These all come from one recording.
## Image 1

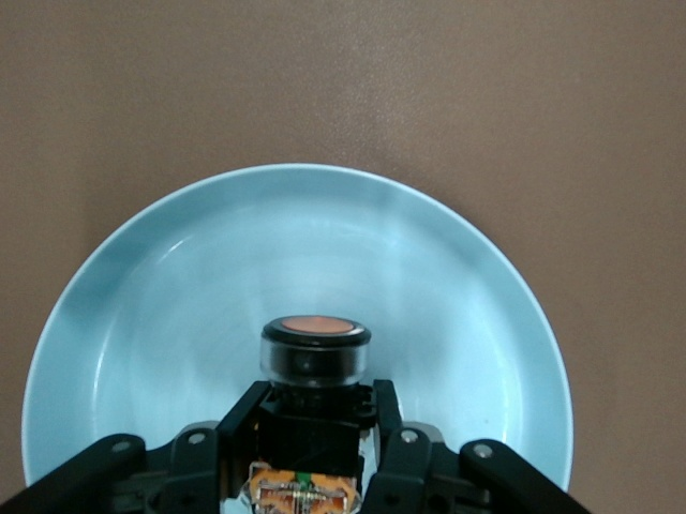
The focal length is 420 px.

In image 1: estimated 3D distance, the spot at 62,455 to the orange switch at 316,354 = 4.1 inches.
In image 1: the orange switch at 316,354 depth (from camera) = 5.1 inches.
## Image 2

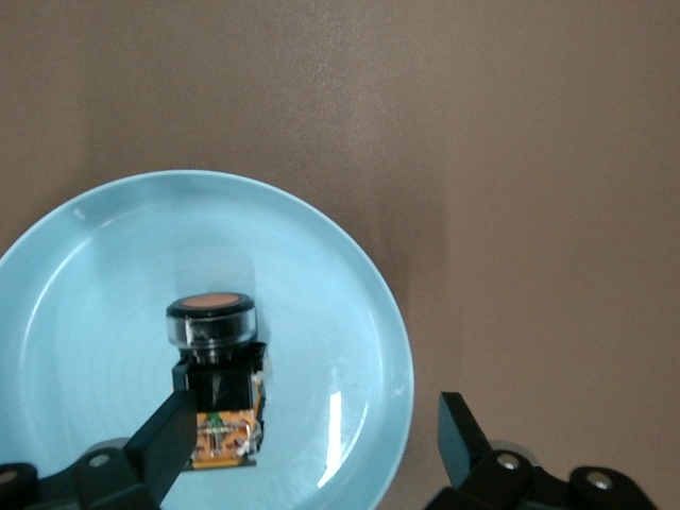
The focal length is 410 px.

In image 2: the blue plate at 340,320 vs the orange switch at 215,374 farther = The blue plate.
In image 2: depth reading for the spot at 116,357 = 7.2 inches.
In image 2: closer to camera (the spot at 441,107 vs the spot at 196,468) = The spot at 196,468.
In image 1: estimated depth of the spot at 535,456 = 5.9 inches.
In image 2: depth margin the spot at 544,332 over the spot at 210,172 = 1.4 inches.
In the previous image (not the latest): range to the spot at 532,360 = 5.8 inches.
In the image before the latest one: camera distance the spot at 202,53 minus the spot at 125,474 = 2.1 inches.
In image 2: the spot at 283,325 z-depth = 7.4 inches.
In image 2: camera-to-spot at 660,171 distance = 8.0 inches.
